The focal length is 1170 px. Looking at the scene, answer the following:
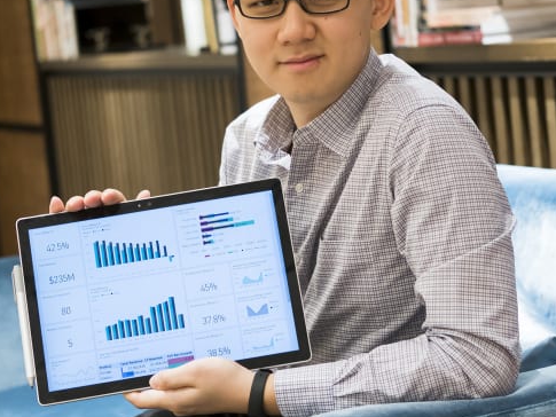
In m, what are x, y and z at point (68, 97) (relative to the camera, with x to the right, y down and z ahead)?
(-0.97, -0.51, 5.45)

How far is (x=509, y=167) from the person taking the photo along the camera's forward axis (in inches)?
82.2

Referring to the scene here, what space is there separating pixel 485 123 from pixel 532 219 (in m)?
0.99

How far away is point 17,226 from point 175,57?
2.84 metres

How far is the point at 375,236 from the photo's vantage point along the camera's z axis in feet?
4.81

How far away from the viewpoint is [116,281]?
5.05ft

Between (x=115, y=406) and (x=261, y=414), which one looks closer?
(x=261, y=414)

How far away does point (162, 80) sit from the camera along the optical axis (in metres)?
4.51

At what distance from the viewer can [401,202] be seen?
1.40m

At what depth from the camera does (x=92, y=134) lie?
17.3 feet

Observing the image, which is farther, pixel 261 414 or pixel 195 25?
pixel 195 25

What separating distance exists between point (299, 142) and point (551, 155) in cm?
122

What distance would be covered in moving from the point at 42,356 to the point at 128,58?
10.7ft

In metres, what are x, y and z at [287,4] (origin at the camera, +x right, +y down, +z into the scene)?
(0.01, -0.26, 1.50)

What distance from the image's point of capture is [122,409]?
2.23 m

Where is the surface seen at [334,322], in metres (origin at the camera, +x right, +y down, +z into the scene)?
(0.07, 0.15, 1.54)

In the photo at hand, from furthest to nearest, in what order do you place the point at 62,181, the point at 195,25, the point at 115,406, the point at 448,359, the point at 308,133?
1. the point at 62,181
2. the point at 195,25
3. the point at 115,406
4. the point at 308,133
5. the point at 448,359

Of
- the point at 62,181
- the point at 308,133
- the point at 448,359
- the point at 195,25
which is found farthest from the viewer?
the point at 62,181

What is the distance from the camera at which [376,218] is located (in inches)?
57.6

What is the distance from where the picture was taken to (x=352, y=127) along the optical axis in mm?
1526

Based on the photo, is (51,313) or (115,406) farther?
(115,406)

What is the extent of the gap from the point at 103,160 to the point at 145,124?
0.54 metres

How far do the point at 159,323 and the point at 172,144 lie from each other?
3061 millimetres
